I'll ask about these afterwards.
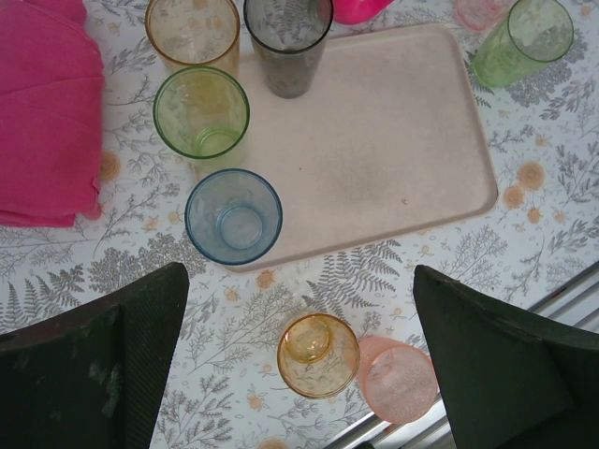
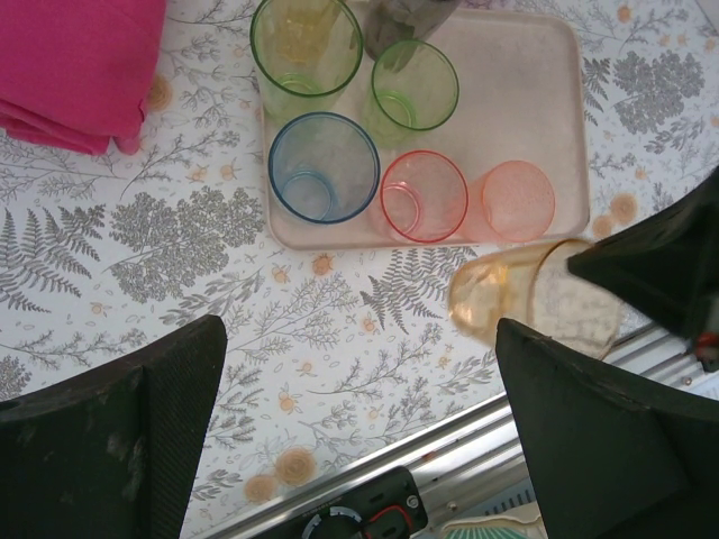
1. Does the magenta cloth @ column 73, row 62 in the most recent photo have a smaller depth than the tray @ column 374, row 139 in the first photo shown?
yep
